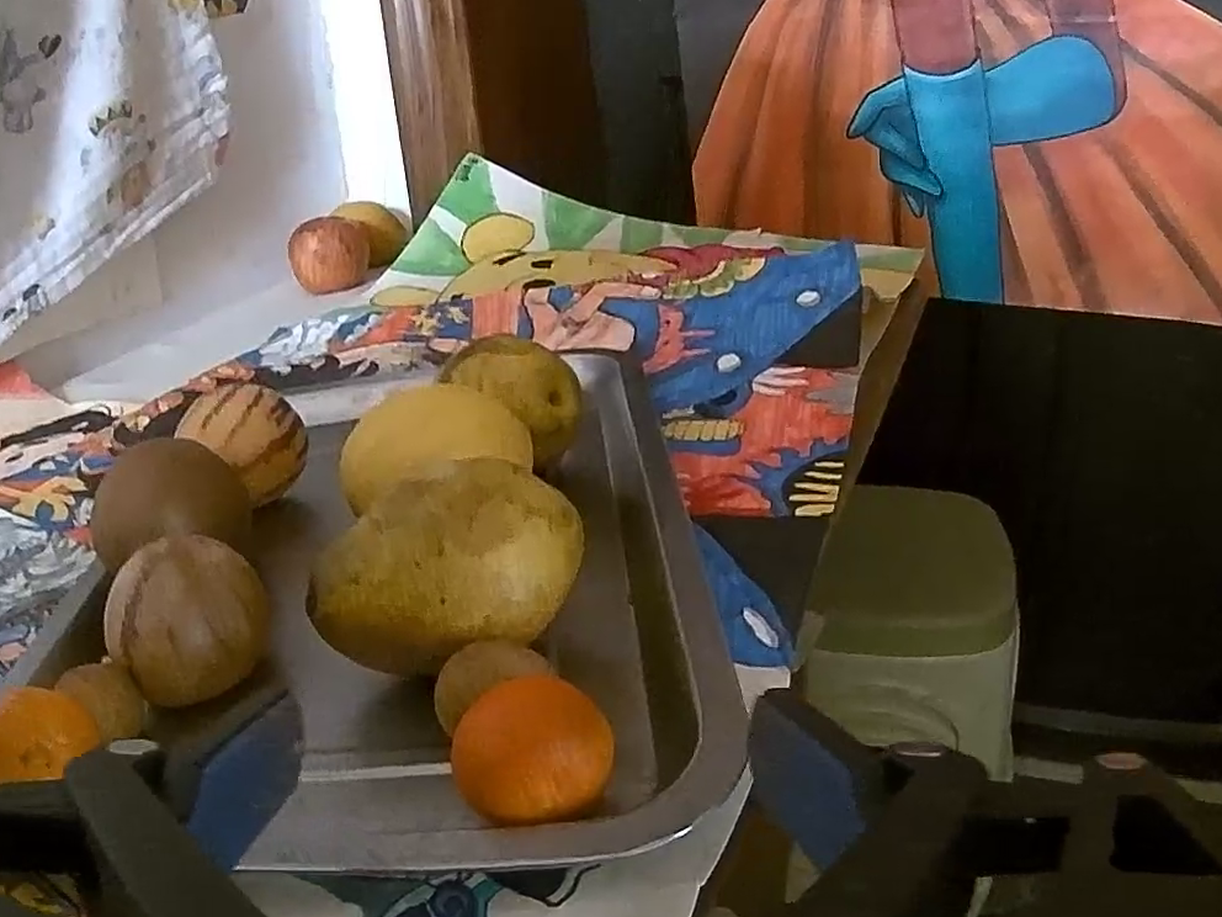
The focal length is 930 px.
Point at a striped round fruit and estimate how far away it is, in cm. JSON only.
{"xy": [244, 425], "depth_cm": 33.5}
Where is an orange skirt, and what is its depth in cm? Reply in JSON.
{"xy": [1162, 213], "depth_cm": 64.9}
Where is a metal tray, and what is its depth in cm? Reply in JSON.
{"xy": [375, 804], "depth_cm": 20.2}
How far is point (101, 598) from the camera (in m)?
0.287
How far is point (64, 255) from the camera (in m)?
0.529
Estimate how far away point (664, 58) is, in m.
0.819
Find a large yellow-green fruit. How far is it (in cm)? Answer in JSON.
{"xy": [463, 554], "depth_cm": 21.8}
